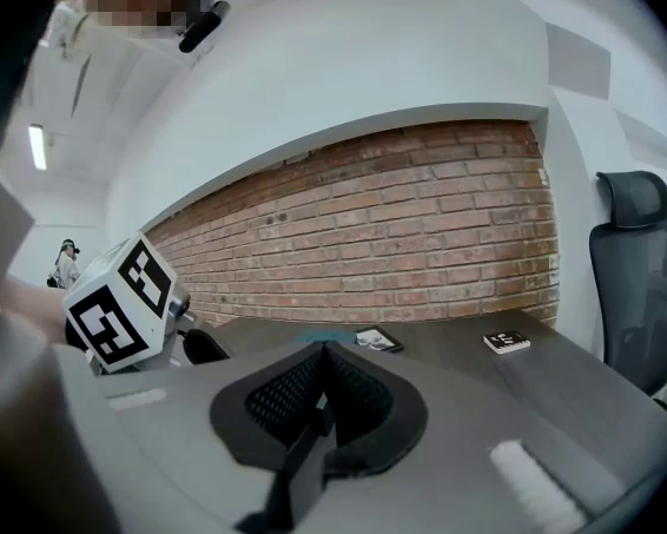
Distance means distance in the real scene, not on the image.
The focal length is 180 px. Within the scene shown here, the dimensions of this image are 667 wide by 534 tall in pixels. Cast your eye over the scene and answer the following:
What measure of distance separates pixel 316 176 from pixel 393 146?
300 millimetres

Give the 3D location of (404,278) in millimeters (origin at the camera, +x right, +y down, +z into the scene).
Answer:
(237, 41, 570)

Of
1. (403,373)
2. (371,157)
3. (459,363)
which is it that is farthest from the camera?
(371,157)

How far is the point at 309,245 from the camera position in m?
0.667

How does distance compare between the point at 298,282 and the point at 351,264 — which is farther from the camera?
the point at 298,282

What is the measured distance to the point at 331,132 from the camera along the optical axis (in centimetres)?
48.3

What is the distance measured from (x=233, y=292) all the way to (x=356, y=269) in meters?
0.640

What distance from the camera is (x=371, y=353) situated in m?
0.095

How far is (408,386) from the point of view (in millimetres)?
62

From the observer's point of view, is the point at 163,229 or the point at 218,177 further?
the point at 163,229

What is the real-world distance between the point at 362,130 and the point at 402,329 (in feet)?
2.143

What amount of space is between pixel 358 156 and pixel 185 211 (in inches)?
45.16

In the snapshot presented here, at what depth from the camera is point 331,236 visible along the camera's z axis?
0.634 m

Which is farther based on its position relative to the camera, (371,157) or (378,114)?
(371,157)

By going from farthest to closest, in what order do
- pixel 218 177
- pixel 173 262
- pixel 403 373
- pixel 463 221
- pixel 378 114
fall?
1. pixel 173 262
2. pixel 218 177
3. pixel 463 221
4. pixel 378 114
5. pixel 403 373

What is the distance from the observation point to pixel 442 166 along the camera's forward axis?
48.2 centimetres

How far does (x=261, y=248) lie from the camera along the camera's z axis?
2.442 feet

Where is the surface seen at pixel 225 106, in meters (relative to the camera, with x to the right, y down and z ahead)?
(-0.521, -0.775, 0.580)

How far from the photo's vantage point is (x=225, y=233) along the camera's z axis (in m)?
0.815

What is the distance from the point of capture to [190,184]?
0.705 meters

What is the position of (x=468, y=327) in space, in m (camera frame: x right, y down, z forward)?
(0.398, 0.182, 0.446)

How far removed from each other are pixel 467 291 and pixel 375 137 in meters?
0.616

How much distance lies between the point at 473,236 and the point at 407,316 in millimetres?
341
